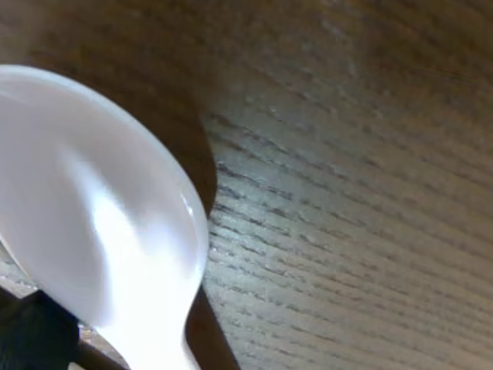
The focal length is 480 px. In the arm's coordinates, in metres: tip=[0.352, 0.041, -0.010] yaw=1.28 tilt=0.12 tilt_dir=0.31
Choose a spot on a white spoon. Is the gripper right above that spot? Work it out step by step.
White spoon: at (78, 185)
Spot straight below the gripper: (286, 298)
Gap right in the image ≈ -0.032 m
Gap up in the image ≈ 0.036 m
Image right, in the arm's axes = (cos(yaw), sin(yaw)) = (cos(1.28), sin(1.28)) = (0.287, 0.958)
Image up, in the arm's axes = (-sin(yaw), cos(yaw)) = (-0.958, 0.287)
Move = gap right × image right + gap up × image up = -0.032 × (0.287, 0.958) + 0.036 × (-0.958, 0.287) = (-0.044, -0.020) m
New position = tip + move = (0.352, 0.041) + (-0.044, -0.020) = (0.308, 0.021) m
Length of the move = √((-0.044)² + (-0.020)²) = 0.048 m
Lined up (within 0.02 m)? 0.048 ≥ 0.02, so no
